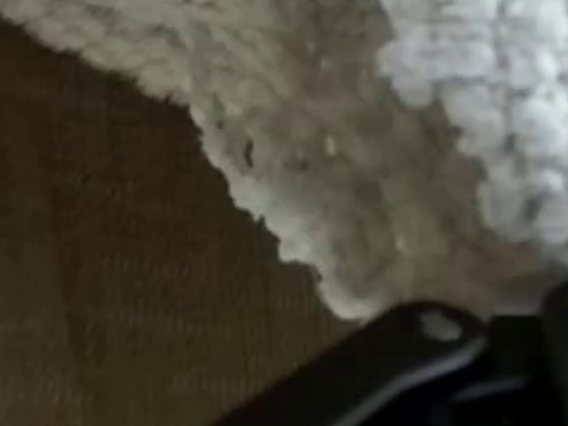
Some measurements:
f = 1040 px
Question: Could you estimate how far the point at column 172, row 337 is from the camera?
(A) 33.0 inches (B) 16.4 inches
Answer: B

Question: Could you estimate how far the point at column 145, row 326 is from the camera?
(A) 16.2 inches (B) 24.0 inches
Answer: A

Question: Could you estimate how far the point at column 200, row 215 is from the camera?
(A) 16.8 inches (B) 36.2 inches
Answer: A

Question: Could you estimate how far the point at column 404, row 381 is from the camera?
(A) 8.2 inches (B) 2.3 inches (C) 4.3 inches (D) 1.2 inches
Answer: C

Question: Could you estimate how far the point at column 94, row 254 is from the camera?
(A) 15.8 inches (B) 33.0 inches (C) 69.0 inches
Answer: A

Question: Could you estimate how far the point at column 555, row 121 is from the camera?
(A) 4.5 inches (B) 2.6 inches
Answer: A

